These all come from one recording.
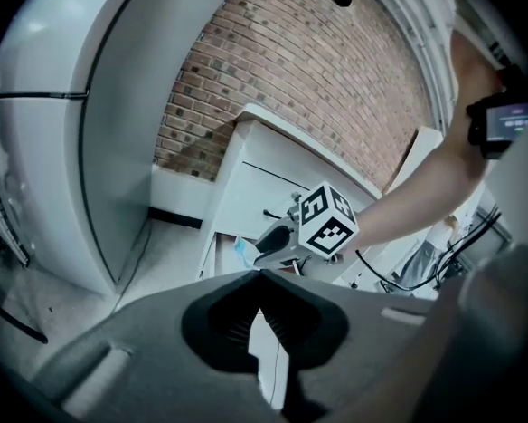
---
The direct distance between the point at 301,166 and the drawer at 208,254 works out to 35 cm.
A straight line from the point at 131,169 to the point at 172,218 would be 44 cm long.
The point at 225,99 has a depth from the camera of 53 cm.
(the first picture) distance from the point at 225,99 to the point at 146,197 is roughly 67 cm
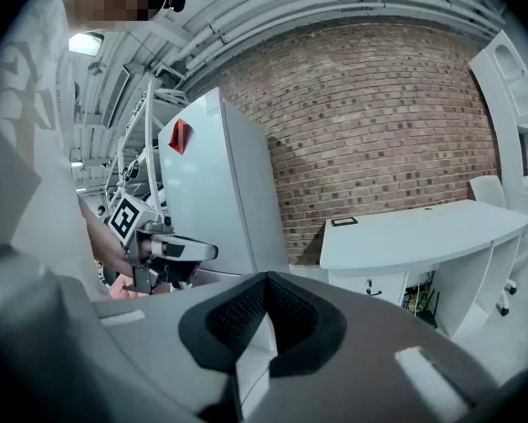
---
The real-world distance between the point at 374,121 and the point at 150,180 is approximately 133 cm.
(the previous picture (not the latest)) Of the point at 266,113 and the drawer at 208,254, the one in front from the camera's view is the point at 266,113.
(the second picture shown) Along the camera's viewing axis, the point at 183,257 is 21 cm out.
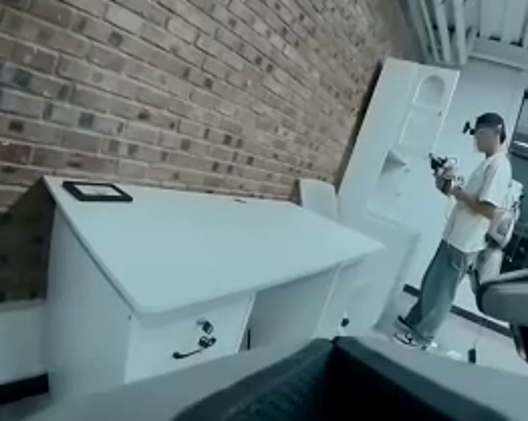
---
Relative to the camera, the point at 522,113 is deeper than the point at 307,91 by 102 cm.
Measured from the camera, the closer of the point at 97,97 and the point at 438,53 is the point at 97,97.
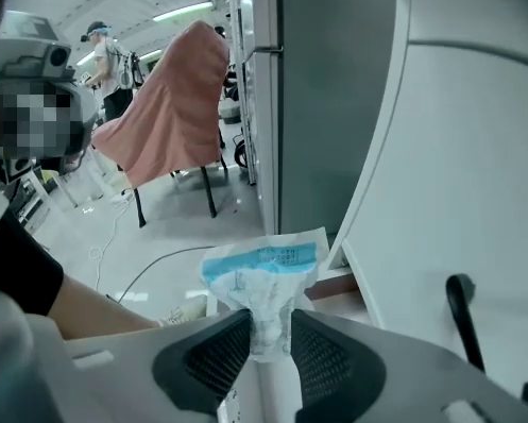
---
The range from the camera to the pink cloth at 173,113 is 55 cm.
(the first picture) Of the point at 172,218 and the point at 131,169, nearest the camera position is the point at 131,169.
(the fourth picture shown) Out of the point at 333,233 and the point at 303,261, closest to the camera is the point at 303,261.
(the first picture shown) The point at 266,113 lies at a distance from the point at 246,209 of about 21 cm.
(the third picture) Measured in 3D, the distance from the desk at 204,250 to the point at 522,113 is 333 cm.
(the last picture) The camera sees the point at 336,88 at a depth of 31 cm.
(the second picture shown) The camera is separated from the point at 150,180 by 58 cm.
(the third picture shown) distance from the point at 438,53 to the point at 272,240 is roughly 258 cm
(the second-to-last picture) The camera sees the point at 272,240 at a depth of 93 cm.
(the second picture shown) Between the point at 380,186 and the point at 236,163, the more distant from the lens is the point at 380,186.
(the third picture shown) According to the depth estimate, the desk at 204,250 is 71 cm from the camera.
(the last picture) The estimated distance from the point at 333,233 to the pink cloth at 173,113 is 87 cm.
